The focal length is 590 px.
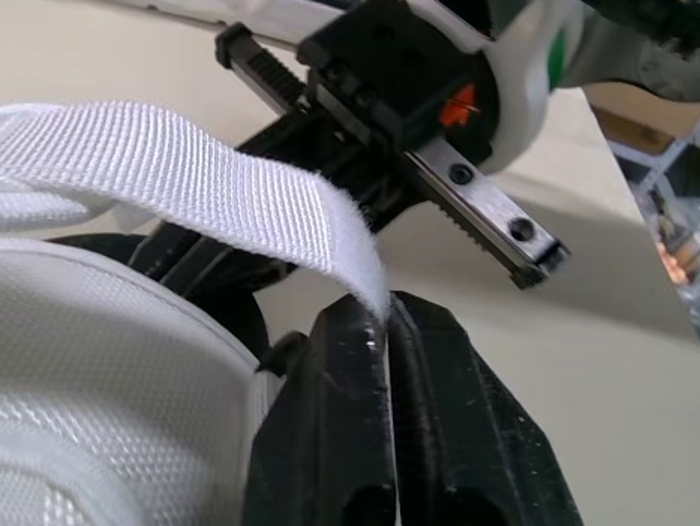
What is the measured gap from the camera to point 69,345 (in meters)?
0.087

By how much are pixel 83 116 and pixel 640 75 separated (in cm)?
18.9

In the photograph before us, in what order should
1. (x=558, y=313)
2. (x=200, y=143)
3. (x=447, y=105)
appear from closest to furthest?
(x=200, y=143) < (x=447, y=105) < (x=558, y=313)

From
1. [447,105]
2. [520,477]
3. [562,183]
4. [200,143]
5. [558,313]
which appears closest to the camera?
[520,477]

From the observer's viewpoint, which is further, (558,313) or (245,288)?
(558,313)

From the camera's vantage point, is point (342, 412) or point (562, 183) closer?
point (342, 412)

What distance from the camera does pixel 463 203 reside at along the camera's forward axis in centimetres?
14.2

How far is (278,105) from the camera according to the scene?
0.177 meters

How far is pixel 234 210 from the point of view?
0.264 ft

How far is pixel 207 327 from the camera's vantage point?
10.8cm

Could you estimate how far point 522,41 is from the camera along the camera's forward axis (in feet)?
0.472

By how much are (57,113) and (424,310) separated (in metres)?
0.059

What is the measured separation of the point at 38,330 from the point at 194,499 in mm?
35

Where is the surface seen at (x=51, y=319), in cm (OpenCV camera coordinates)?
(-4.6, 0.9, 8.9)

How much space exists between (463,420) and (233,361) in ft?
0.178

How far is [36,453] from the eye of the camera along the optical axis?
0.224 ft

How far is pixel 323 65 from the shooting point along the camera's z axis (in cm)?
13.9

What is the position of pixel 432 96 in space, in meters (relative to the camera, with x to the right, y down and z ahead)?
(0.019, -0.038, 0.137)

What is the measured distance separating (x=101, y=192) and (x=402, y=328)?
0.142 feet

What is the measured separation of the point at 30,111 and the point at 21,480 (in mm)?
50

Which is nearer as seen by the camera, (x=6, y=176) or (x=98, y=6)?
(x=6, y=176)

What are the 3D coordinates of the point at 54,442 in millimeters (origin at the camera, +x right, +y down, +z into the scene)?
(-37, 22, 71)

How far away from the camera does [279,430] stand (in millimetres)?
63
